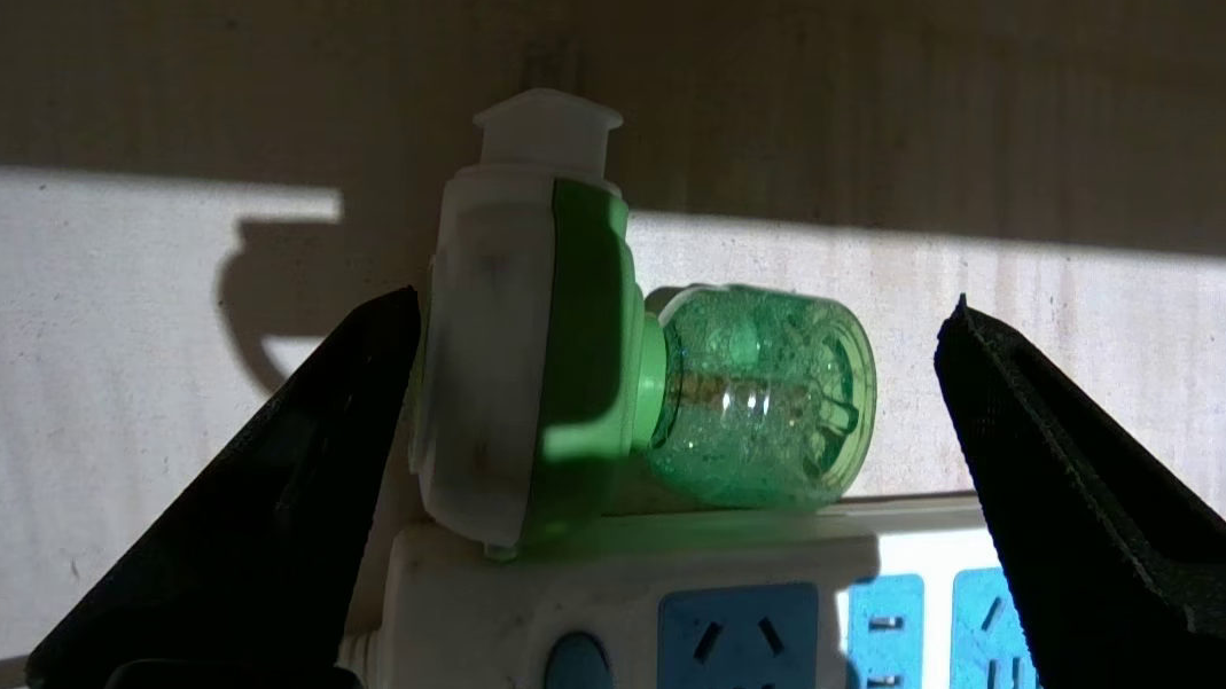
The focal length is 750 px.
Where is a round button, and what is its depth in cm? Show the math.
Pixel: (576, 680)
Edge pixels: (543, 685), (613, 685)
Span in the image = 613 − 543 = 70 px
True span ≈ 1.3 cm
Depth = focal length × true span / span in the image = 750 × 1.3 / 70 = 13.9 cm
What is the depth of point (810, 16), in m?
0.179
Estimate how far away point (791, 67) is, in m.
0.178
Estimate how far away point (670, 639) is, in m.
0.142
